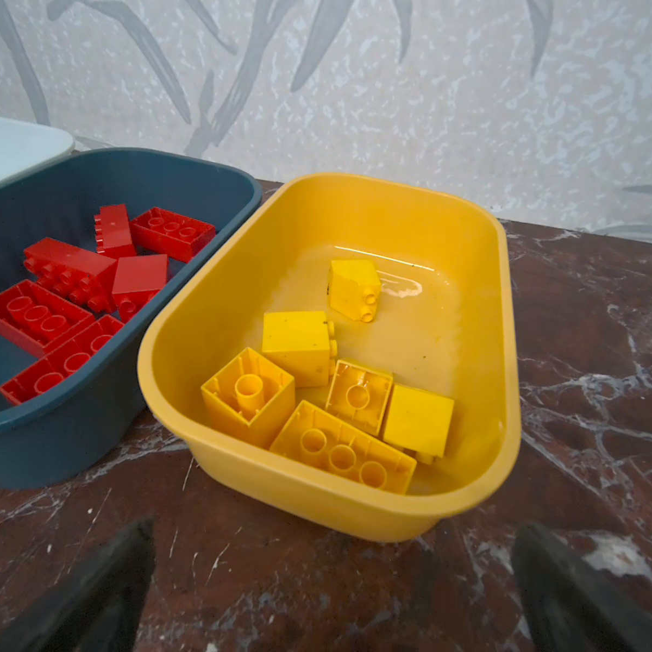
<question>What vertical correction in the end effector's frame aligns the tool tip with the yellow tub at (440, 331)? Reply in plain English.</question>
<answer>The gripper's vertical error to the yellow tub at (440, 331), expressed in its own frame, is 3.6cm down.</answer>
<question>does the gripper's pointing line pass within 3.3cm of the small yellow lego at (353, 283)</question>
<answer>Yep</answer>
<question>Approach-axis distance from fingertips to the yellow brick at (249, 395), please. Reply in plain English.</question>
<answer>Looks like 8.8cm.</answer>
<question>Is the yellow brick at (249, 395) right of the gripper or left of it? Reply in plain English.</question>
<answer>Left.</answer>
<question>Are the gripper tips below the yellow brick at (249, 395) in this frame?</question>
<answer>Yep.</answer>
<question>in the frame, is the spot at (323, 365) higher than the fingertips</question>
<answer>Yep.</answer>
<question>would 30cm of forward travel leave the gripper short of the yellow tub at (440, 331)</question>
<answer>Nope</answer>
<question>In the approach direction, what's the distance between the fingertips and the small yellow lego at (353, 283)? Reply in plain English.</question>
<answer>Something like 17.8cm.</answer>
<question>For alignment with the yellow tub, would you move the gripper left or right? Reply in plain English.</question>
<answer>Going by the photo, right.</answer>
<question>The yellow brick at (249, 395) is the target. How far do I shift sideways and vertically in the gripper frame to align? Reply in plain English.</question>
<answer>It's 4.1cm to the left and 2.2cm down in the gripper's frame.</answer>
